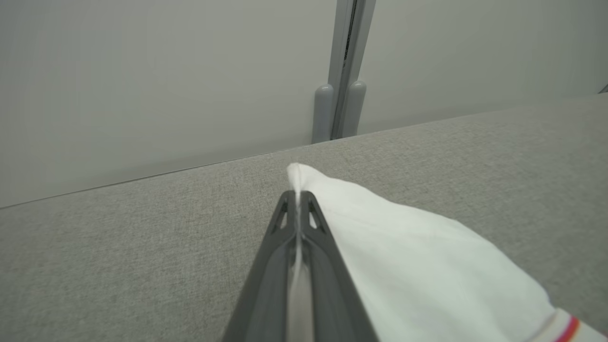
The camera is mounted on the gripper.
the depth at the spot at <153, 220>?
14.2 cm
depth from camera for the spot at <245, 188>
16.1 cm
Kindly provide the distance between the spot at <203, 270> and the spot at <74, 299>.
6.4 cm
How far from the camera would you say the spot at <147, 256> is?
12.6 cm
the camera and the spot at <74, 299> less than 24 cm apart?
Yes
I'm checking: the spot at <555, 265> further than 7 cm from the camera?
Yes
